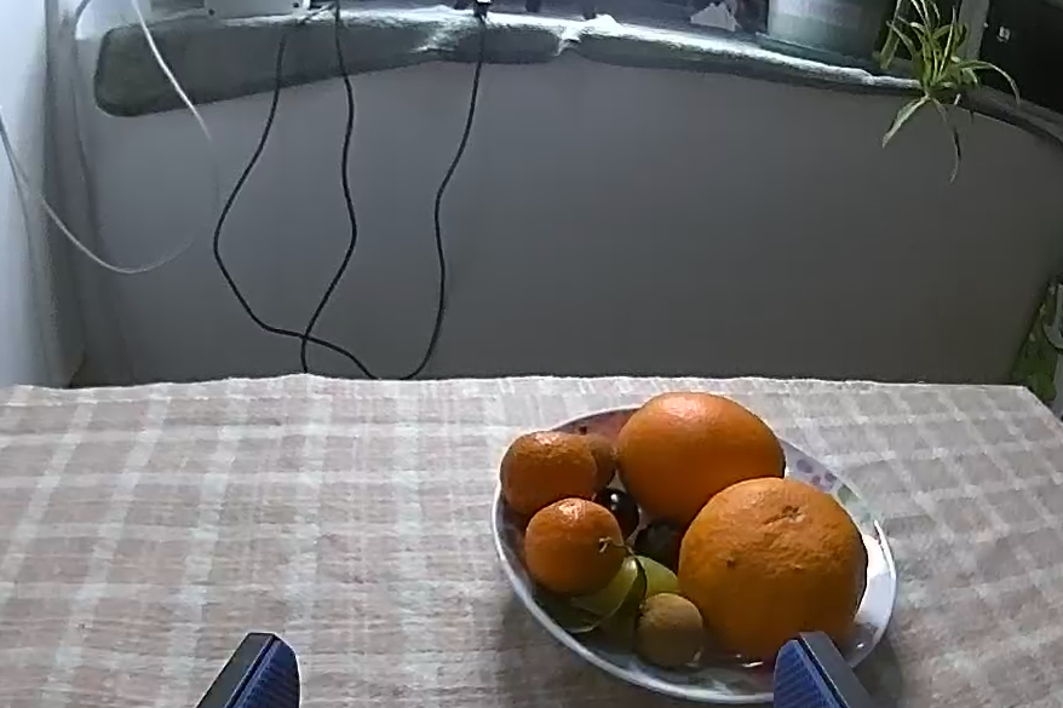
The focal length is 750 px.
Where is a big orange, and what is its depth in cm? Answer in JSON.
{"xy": [688, 444], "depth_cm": 31.3}
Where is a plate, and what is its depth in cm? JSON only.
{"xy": [729, 679], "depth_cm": 25.7}
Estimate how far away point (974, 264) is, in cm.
80.8
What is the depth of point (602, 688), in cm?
28.0
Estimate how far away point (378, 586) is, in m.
0.31
